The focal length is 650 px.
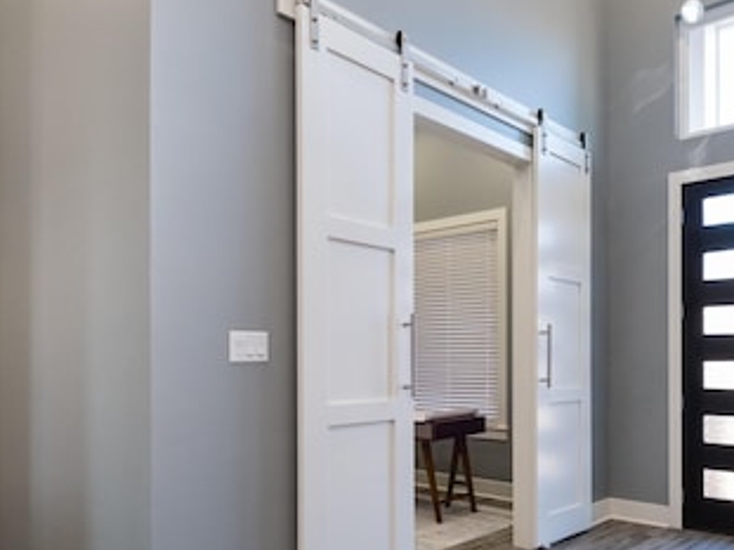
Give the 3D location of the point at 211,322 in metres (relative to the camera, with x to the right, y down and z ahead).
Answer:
(-0.56, 0.19, 2.57)

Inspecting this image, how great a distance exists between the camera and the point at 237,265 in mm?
2672

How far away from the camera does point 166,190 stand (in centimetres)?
253

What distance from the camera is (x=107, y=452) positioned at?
2.63 meters

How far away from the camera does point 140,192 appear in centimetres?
255

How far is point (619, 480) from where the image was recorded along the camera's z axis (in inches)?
176

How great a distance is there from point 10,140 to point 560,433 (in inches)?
134

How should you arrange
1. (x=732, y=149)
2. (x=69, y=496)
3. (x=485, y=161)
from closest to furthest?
(x=69, y=496), (x=732, y=149), (x=485, y=161)

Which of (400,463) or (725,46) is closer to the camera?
(400,463)

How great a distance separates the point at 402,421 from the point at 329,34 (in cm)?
173

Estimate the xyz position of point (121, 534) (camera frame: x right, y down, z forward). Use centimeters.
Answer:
(-89, 97, 250)

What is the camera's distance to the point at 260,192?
2776mm

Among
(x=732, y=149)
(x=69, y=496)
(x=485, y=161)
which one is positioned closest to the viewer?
(x=69, y=496)

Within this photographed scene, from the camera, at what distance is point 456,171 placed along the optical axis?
5.96 meters

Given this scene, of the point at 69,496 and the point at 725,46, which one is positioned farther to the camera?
the point at 725,46

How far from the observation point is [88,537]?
106 inches

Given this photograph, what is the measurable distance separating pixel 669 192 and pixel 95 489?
12.9 feet

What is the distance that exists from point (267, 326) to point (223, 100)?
0.87 meters

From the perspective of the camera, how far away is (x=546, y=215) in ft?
13.7

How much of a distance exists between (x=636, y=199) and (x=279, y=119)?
115 inches

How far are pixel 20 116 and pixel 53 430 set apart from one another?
1.47 meters

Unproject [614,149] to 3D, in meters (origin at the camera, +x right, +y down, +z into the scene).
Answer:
(1.89, -0.93, 4.83)
